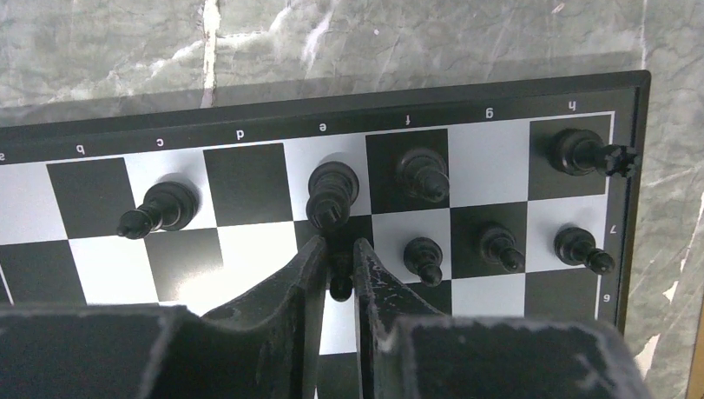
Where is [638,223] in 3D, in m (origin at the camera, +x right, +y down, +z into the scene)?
(0.132, 0.011, 0.170)

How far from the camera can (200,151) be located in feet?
0.479

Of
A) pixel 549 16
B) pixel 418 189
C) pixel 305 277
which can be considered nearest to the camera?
pixel 305 277

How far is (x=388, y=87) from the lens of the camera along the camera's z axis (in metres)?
0.156

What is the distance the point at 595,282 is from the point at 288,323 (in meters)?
0.145

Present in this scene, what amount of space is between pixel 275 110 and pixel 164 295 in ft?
0.307

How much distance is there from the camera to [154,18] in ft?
0.492

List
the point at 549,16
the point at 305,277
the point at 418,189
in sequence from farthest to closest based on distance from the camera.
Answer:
the point at 549,16 → the point at 418,189 → the point at 305,277

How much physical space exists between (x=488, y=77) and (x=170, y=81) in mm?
132

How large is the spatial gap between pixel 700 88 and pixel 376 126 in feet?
0.458

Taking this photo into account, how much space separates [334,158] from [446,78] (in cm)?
5.8

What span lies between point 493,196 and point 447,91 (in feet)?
0.148

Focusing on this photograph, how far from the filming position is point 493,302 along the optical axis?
0.161 m

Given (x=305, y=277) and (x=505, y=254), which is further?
(x=505, y=254)

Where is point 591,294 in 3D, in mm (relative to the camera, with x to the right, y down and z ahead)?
(104, 41, 160)

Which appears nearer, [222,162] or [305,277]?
[305,277]

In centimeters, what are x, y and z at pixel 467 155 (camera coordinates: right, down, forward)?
(4.5, -1.7, 14.6)

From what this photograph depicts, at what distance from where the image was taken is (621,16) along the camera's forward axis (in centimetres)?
14.9

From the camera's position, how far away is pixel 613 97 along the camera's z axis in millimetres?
140

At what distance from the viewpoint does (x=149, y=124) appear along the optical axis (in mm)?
144

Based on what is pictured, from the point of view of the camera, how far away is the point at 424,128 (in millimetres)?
143

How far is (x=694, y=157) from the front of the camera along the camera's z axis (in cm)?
16.2
